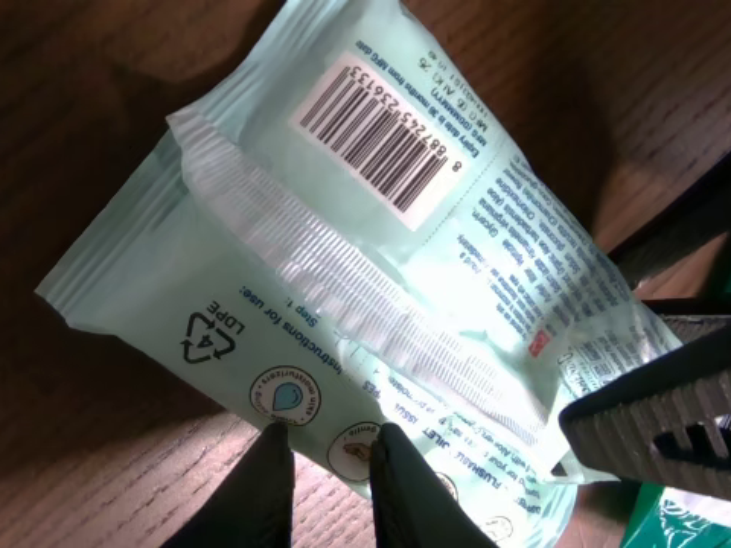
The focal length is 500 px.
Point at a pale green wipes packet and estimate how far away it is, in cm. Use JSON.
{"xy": [335, 256], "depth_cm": 8.4}
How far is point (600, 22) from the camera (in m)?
0.12
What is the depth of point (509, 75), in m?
0.11
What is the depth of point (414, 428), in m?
0.09
